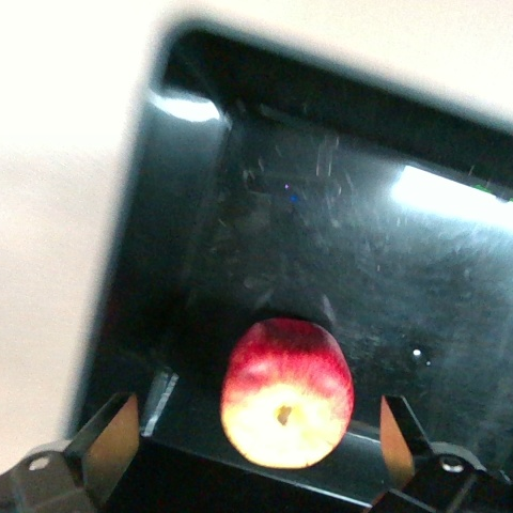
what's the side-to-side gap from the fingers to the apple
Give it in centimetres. 1.1 cm right
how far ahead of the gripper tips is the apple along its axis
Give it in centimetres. ~2.3 cm
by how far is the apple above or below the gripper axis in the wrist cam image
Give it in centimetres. 0.4 cm up
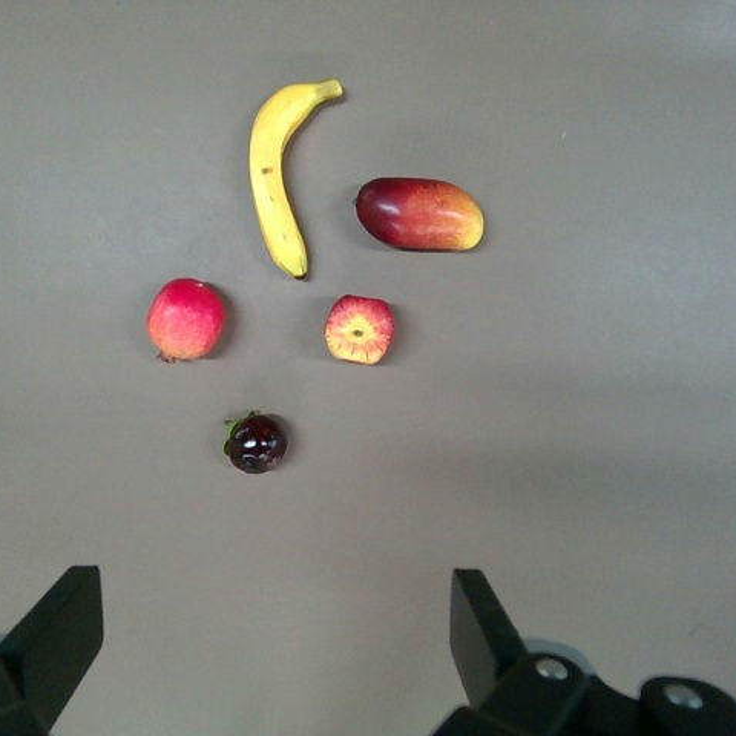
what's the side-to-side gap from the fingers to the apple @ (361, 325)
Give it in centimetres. 5.4 cm right
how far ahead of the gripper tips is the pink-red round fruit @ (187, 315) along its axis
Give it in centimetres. ~41.0 cm
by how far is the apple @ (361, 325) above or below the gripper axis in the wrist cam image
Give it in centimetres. 7.3 cm up
